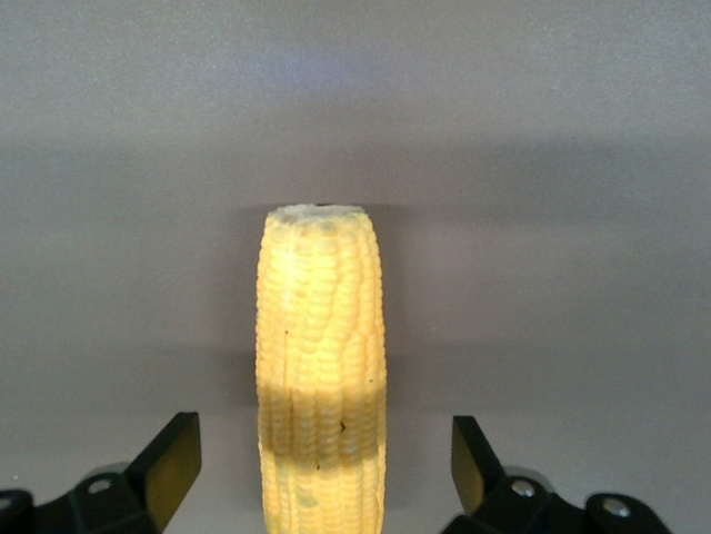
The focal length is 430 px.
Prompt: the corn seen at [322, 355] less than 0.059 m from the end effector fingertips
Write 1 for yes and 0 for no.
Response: 1

